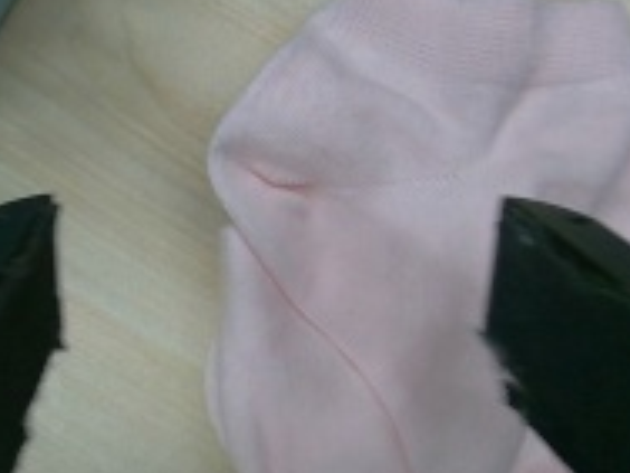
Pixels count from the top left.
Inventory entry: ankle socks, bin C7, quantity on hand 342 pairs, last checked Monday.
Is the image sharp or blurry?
Somewhat blurry
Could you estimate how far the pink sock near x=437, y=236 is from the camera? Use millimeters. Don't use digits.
One hundred seventy-seven millimetres
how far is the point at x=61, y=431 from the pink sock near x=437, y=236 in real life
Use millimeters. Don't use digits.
One hundred two millimetres
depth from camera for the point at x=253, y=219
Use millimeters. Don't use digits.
One hundred sixty-nine millimetres
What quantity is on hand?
342 pairs
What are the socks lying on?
A pale wood-grain surface
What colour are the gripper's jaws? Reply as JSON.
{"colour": "black"}
